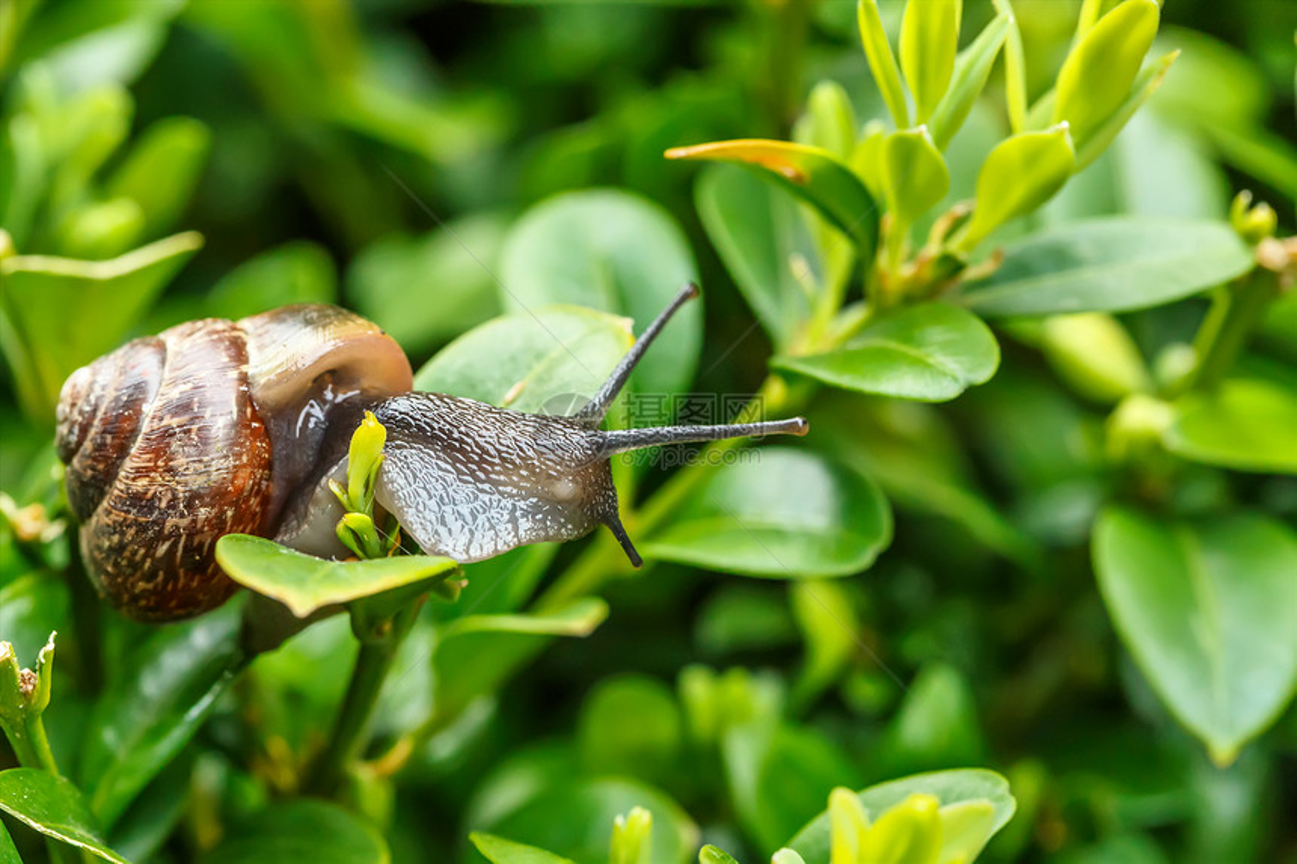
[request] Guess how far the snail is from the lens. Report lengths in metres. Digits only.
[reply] 0.090
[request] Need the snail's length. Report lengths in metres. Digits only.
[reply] 0.040
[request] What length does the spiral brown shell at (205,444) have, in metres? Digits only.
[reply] 0.019
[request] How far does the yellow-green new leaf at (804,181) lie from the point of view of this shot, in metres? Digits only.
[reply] 0.090
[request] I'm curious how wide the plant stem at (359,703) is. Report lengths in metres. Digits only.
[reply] 0.002
